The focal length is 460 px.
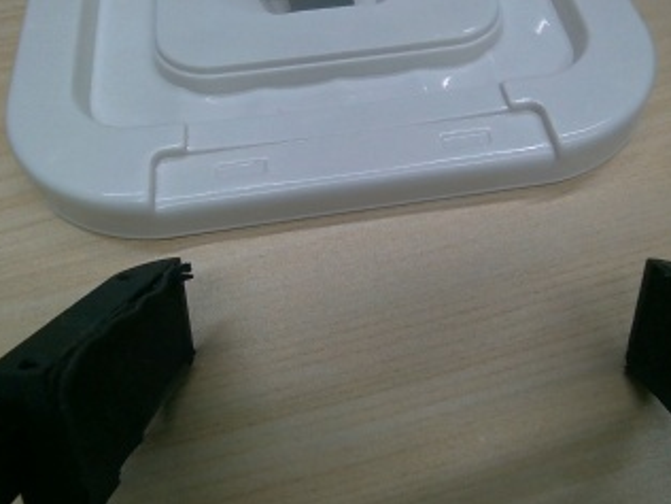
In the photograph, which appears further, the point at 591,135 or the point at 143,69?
the point at 143,69

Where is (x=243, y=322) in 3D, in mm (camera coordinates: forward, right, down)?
(106, -21, 16)

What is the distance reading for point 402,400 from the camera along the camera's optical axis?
9.6 centimetres

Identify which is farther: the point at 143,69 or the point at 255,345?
the point at 143,69

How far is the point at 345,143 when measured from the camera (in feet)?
0.367

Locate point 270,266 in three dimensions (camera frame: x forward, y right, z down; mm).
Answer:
(111, -15, 4)

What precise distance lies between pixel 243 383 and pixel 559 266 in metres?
0.077

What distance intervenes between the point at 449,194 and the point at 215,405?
2.84 inches

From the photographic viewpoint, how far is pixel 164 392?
3.15 inches

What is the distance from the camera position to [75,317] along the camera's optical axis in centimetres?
6.8

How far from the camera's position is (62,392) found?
0.059 metres

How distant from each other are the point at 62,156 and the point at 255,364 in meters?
0.069

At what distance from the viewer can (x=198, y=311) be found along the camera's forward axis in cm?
10.8

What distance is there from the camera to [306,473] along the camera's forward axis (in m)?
0.091

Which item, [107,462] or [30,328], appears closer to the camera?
[107,462]

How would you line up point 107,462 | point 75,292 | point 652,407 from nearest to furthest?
point 107,462, point 652,407, point 75,292

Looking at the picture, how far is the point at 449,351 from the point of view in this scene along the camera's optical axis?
0.325 ft

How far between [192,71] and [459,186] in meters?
0.077

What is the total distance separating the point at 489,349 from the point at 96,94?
121mm

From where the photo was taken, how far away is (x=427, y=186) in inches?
4.34

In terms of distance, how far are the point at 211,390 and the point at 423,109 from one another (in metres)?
0.083

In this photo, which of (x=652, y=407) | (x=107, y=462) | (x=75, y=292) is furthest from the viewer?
(x=75, y=292)

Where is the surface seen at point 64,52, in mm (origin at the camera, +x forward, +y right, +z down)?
(130, -73, -54)
